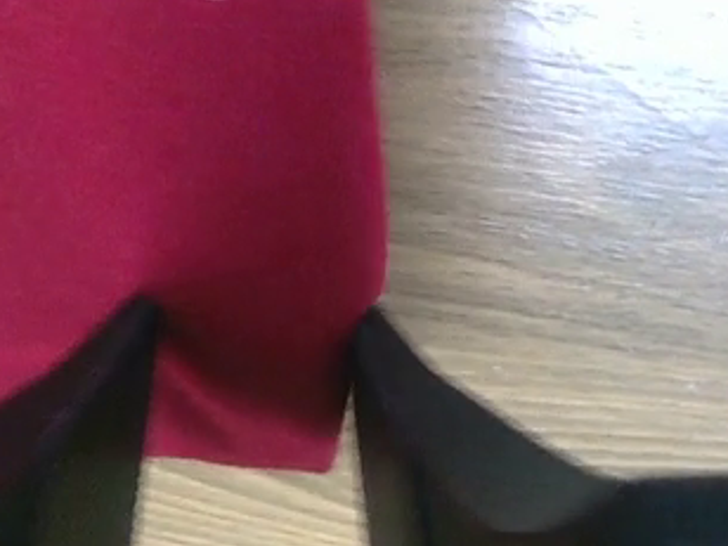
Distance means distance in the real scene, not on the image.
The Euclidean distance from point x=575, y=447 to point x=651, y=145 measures 6 centimeters.
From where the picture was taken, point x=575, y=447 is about 17 centimeters away.
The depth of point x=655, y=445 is 17 centimeters.
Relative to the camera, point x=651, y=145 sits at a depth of 13 centimeters.
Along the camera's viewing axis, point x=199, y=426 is 17 centimeters out.
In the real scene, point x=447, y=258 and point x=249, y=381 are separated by 4 centimeters, point to point.
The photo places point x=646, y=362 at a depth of 16 centimeters.
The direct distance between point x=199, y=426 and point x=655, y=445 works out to 8 centimeters.
